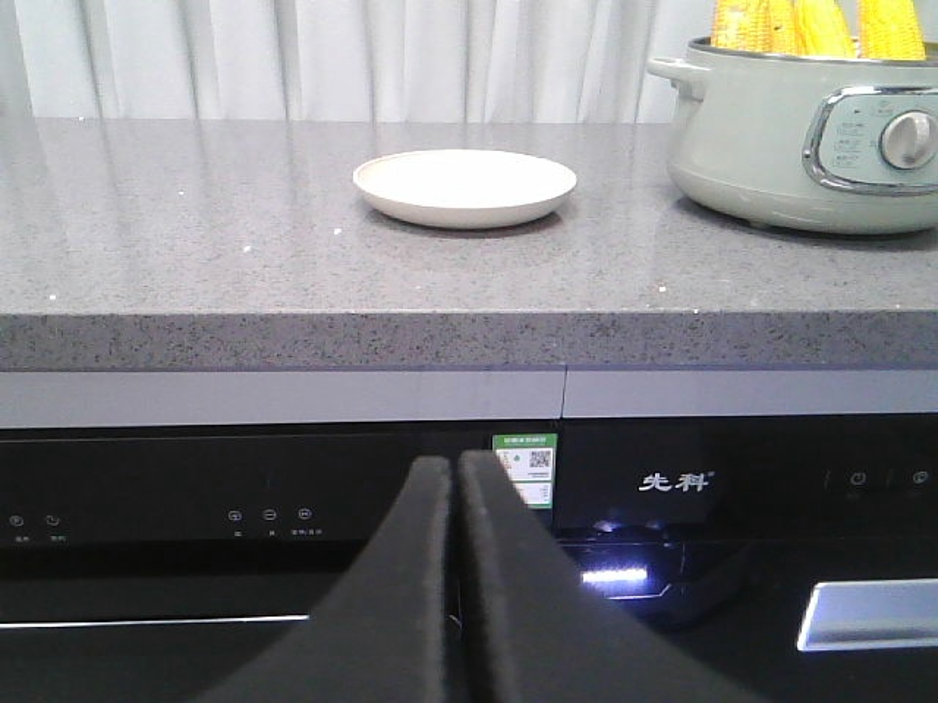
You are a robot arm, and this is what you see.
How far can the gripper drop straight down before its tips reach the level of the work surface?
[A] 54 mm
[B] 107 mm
B
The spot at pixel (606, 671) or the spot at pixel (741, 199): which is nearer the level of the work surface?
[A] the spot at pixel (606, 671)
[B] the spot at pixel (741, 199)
B
